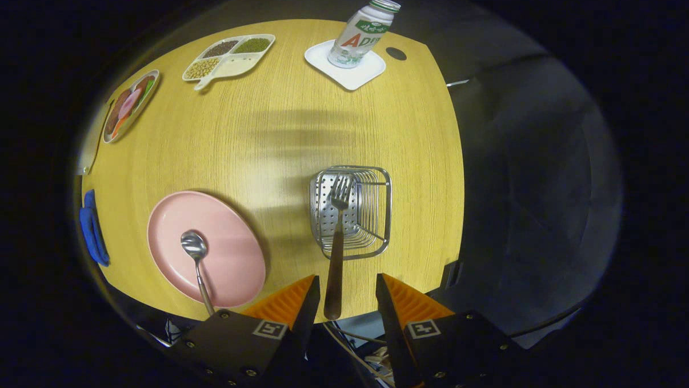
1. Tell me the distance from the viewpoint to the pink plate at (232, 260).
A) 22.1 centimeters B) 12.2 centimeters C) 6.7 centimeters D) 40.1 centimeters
A
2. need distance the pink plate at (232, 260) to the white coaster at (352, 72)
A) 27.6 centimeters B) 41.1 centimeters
B
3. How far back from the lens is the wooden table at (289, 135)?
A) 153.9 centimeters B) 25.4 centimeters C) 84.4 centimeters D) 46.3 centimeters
B
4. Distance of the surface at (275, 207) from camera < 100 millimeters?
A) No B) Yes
A
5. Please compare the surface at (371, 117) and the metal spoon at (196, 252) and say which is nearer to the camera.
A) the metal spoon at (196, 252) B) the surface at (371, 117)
A
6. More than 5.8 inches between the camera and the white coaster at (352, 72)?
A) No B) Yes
B
